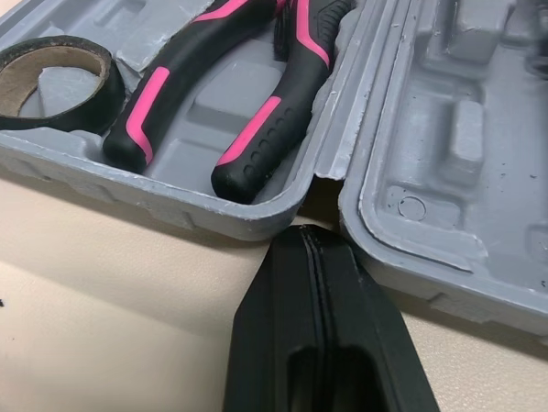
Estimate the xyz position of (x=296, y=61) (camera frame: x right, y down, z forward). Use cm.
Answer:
(0.7, -4.5, 11.2)

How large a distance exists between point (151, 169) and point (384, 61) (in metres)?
0.079

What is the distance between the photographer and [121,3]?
0.146 m

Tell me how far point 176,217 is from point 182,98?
45mm

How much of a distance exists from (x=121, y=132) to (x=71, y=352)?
57mm

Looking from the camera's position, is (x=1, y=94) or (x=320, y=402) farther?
(x=1, y=94)

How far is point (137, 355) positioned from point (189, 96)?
3.11 inches

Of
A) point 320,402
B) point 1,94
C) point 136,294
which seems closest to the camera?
point 320,402

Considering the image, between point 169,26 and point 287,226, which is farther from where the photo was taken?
point 169,26

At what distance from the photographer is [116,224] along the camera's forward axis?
10.2 centimetres

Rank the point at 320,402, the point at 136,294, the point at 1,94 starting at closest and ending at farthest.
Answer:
the point at 320,402 → the point at 136,294 → the point at 1,94

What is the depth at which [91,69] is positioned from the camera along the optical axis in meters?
0.122

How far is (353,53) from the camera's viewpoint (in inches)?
4.45

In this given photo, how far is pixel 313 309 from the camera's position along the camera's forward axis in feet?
0.211

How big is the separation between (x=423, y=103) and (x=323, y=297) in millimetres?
87

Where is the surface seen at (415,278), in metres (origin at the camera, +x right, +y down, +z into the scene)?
(0.030, 0.015, 0.077)

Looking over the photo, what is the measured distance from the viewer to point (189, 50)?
0.115 metres

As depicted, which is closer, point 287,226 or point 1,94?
point 287,226

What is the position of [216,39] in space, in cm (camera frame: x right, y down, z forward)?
(-2.0, -5.7, 12.2)

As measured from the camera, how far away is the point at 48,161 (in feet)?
0.296

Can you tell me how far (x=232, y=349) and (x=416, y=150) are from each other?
8.3 centimetres

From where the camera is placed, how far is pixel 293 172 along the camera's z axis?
0.302ft

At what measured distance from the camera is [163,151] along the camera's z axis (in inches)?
4.47
